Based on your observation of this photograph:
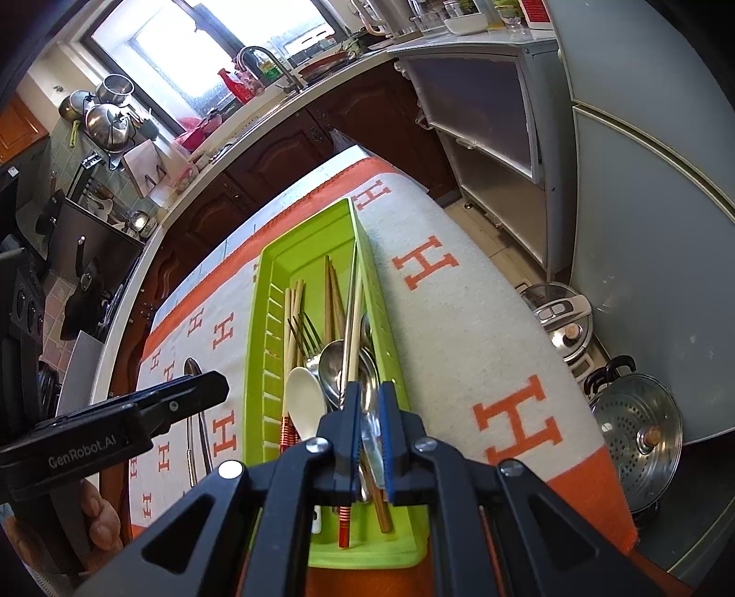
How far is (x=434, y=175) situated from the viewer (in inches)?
41.03

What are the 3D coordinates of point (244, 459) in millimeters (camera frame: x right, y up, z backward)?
(-86, -100, -164)

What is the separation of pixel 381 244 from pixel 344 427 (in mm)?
213

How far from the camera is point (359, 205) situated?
32.9 centimetres

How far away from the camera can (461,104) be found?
56.6cm

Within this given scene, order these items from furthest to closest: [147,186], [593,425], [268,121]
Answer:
1. [147,186]
2. [268,121]
3. [593,425]

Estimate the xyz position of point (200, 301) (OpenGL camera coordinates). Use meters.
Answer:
(-0.301, 0.027, -0.440)

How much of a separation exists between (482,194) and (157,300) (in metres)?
1.19

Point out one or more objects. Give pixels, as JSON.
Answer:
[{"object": "metal utensil", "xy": [372, 441]}]

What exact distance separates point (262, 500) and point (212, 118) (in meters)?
1.65

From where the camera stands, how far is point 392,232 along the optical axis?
0.895 feet

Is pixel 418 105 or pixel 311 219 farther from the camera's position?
pixel 418 105

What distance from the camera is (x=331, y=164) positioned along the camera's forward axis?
463 mm

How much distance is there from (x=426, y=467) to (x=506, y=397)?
10.2 cm

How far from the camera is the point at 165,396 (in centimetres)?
9.8

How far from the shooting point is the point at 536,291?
0.69 metres

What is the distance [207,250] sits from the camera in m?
1.01

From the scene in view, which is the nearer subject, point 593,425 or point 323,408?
point 593,425
